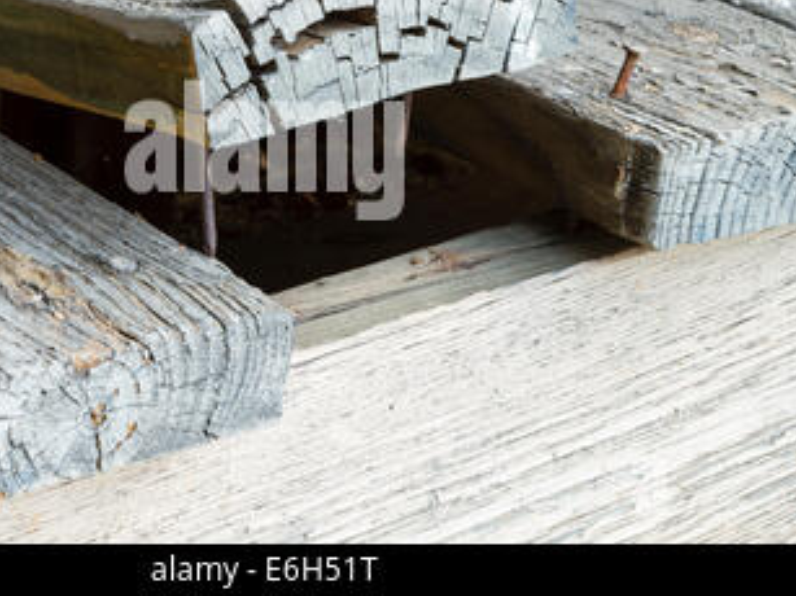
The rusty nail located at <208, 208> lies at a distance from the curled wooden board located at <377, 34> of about 4 inches.
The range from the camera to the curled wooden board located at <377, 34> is 39 inches.
